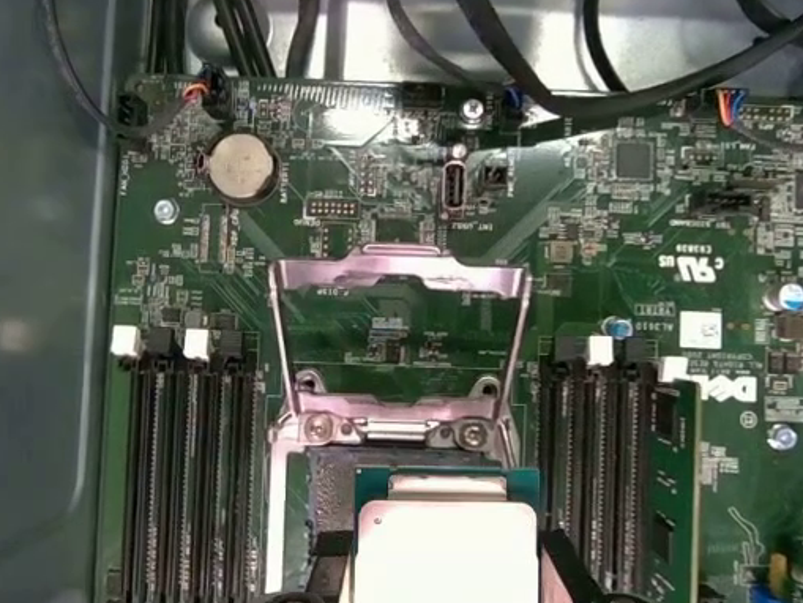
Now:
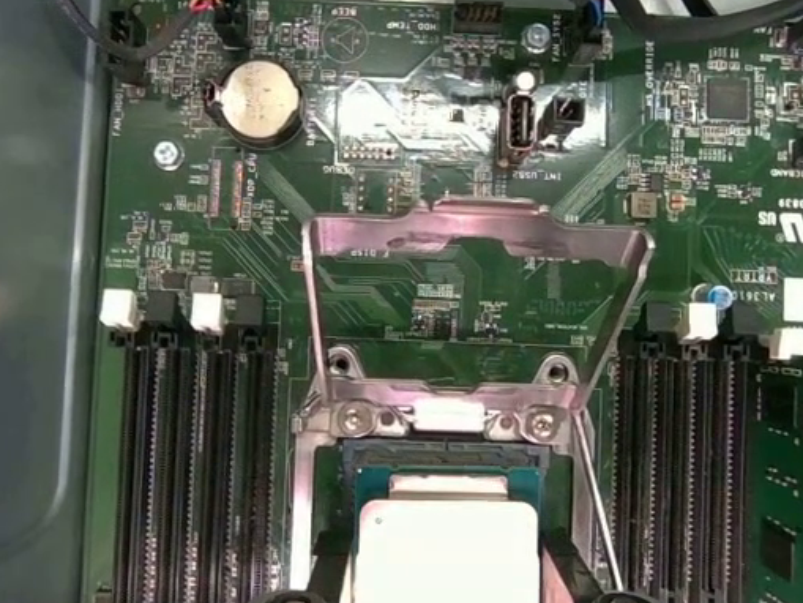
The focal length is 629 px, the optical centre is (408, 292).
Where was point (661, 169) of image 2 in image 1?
[577, 220]
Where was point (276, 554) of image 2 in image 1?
[255, 542]
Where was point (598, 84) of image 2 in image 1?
[524, 149]
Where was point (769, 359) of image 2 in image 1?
[657, 381]
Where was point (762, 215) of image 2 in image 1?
[662, 258]
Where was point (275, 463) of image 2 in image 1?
[254, 466]
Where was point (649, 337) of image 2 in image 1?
[557, 363]
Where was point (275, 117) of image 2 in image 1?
[253, 180]
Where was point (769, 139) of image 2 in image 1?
[668, 194]
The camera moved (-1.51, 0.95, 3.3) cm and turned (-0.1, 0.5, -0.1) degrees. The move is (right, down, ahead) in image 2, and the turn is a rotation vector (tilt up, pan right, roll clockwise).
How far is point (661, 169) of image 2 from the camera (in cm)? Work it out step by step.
Same point in image 1: (577, 220)
Lens distortion: small
Corrected for the turn = (577, 220) rotated by (0.1, -0.5, 0.1) degrees = (571, 219)
Parallax in x = 571 − 661 = -90 px
Pixels from centre = 571 − 408 = 163 px
Depth = (focal length × move right − pixels from centre × move ahead) ÷ parallax = (629 × (-1.51) − 163 × 3.3) ÷ (-90) = (-949.79 − 537.9) ÷ (-90) = -1487.69 ÷ (-90) = 16.5 cm
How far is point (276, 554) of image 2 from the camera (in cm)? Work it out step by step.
Same point in image 1: (255, 542)
Lens distortion: small
Corrected for the turn = (255, 542) rotated by (0.1, -0.5, 0.1) degrees = (249, 541)
Parallax in x = 249 − 276 = -27 px
Pixels from centre = 249 − 408 = -159 px
Depth = (focal length × move right − pixels from centre × move ahead) ÷ parallax = (629 × (-1.51) − (-159) × 3.3) ÷ (-27) = (-949.79 − (-524.7)) ÷ (-27) = -425.09 ÷ (-27) = 15.7 cm
